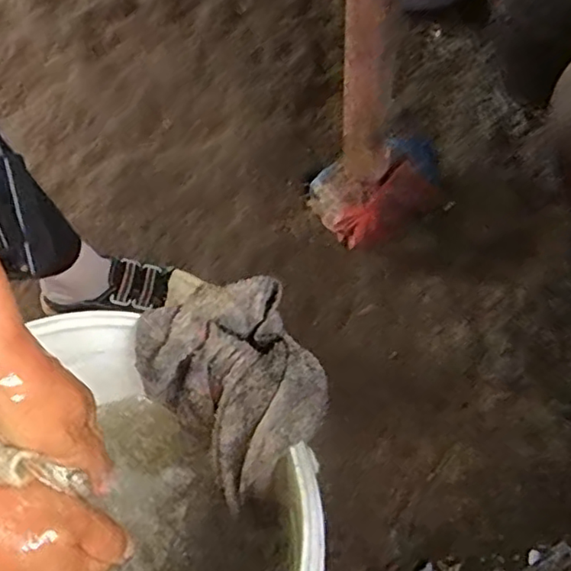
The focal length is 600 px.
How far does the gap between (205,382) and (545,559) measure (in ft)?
1.50

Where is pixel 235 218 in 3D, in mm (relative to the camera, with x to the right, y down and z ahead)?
(-74, -99, 883)

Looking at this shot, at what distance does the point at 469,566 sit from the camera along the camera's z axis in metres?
0.63

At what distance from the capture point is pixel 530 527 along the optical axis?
0.64 meters

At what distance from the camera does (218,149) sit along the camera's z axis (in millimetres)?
937

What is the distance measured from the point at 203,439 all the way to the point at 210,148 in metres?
0.60

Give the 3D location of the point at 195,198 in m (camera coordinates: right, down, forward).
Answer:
(-0.134, -0.129, 0.891)

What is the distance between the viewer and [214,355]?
39.2cm

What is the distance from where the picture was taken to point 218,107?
0.98m

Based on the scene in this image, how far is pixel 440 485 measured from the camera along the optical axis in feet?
2.21

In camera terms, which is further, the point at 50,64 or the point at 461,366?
the point at 50,64

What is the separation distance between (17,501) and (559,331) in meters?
0.64

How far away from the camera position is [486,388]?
72.0 centimetres

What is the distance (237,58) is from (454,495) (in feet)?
2.63

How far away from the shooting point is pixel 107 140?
1.03 metres

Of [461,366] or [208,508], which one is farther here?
[461,366]

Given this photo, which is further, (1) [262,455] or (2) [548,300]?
(2) [548,300]

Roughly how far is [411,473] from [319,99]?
601 millimetres

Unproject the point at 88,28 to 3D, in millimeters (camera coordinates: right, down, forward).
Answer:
(-354, -460, 1069)

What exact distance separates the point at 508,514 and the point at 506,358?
0.18 metres

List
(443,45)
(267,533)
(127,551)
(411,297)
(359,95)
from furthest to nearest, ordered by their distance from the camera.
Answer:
(443,45) > (411,297) > (359,95) > (267,533) > (127,551)

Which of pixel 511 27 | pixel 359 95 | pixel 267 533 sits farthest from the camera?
pixel 511 27

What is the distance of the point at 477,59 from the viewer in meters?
0.98
